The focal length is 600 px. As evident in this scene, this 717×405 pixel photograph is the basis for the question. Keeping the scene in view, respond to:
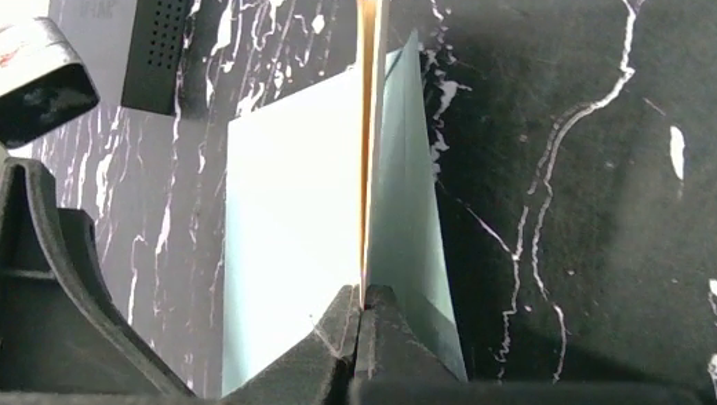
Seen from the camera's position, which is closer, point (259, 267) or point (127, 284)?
point (259, 267)

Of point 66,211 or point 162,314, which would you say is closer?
point 66,211

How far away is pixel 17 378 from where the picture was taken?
201 millimetres

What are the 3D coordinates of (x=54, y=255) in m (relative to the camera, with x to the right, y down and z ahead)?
(-0.100, 0.018, 0.203)

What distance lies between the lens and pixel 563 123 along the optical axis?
135 millimetres

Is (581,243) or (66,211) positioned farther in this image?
(66,211)

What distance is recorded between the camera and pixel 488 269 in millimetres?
148

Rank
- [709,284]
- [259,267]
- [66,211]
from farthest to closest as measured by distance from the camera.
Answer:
[66,211]
[259,267]
[709,284]

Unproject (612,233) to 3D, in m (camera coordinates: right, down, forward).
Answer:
(0.054, 0.007, 0.123)

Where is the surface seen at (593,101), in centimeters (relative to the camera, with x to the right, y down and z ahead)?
(5.2, -2.2, 13.0)

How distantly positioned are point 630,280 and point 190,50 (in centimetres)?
26.0

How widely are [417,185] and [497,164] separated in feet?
0.07

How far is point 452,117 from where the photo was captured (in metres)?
0.16

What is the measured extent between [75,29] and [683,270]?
0.40 metres

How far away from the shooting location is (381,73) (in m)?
0.13

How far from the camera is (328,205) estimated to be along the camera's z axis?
19.8cm

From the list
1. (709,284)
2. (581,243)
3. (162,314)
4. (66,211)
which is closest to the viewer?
(709,284)

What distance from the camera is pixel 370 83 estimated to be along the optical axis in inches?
5.42

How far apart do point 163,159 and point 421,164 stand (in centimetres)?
21.8

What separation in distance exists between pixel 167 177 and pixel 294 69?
0.13 m

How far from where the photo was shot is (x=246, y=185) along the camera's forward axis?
0.25 meters

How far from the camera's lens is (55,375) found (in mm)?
203

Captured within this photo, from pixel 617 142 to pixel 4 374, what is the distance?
0.20 m
